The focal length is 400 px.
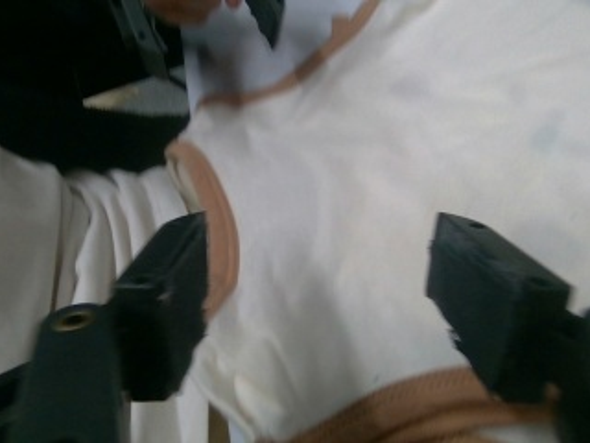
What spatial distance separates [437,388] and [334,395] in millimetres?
32

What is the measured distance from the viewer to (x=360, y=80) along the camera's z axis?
9.24 inches

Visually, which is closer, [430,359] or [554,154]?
[430,359]

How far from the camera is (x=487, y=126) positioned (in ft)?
0.62

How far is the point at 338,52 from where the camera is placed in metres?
0.26

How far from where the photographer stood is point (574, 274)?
13.8 centimetres

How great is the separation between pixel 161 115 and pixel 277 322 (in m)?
0.31

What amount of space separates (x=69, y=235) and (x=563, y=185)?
0.25 meters

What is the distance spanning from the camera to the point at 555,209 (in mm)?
154

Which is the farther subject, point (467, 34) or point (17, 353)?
point (467, 34)

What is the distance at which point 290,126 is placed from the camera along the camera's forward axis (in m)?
0.23

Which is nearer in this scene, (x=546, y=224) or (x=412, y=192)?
(x=546, y=224)

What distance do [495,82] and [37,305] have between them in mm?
249

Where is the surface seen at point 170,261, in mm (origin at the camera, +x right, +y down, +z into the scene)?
(-24, 8, 76)

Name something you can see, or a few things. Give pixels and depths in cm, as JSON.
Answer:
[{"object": "cream cloth", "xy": [445, 120], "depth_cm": 19.7}]

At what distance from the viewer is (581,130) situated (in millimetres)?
174

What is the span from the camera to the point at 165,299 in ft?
0.22

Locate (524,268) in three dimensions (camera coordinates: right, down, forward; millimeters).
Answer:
(41, 8, 74)
